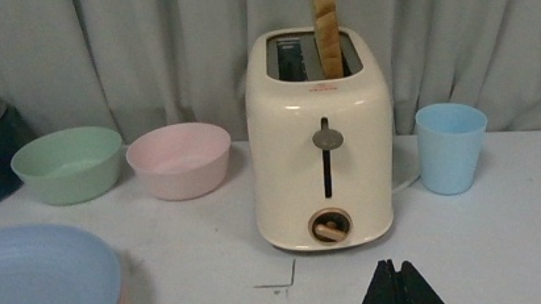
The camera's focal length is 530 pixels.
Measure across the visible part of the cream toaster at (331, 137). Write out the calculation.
True size ≈ 12.4 cm
Edges: (250, 144), (391, 133)
Size in the image = √((391 − 250)² + (144 − 133)²) = 141 px
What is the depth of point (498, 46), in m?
0.615
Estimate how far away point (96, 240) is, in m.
0.467
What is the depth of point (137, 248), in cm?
51.7
